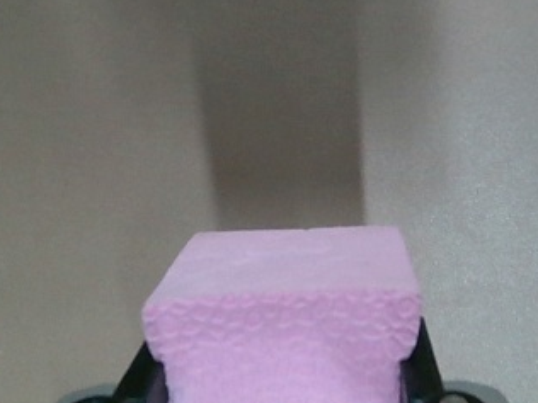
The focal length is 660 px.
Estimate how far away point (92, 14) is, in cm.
28.2
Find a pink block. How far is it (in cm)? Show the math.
Location: (280, 330)
Edge pixels: (165, 368), (397, 368)
Span in pixels = 397 − 165 = 232 px
Physical span ≈ 4.8 cm
Depth = focal length × physical span / span in pixels = 660 × 4.8 / 232 = 13.7 cm
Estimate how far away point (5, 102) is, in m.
0.289
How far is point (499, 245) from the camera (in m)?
0.276
